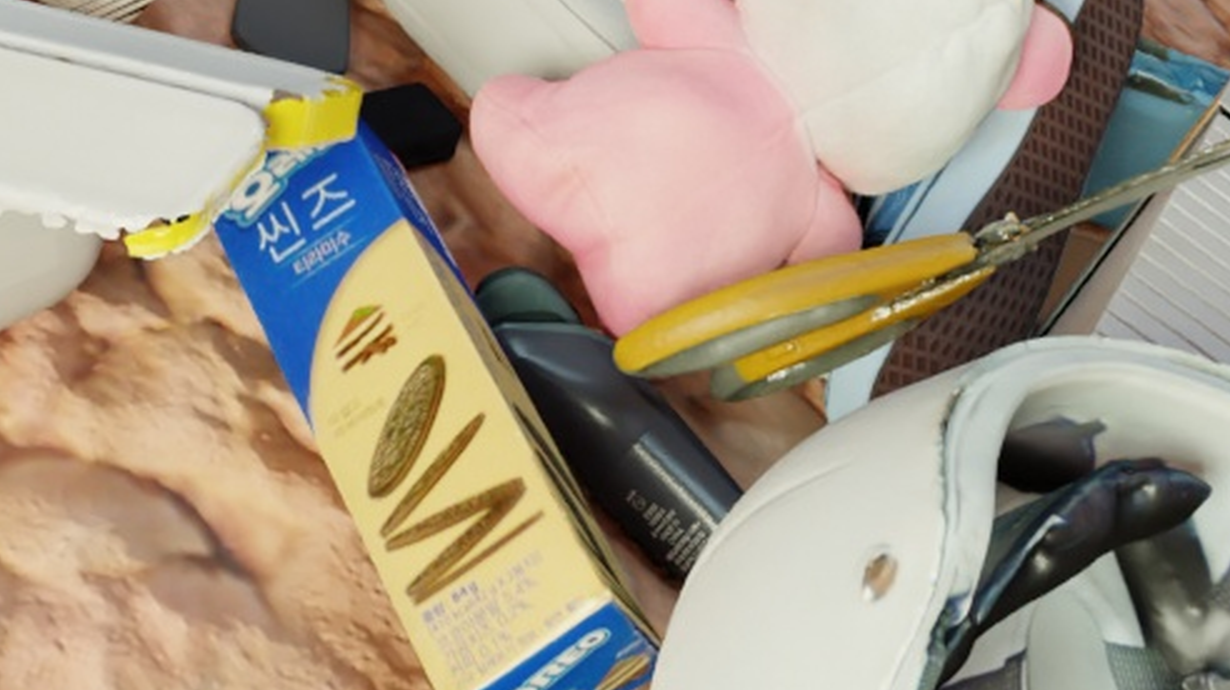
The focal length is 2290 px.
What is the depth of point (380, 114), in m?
0.790
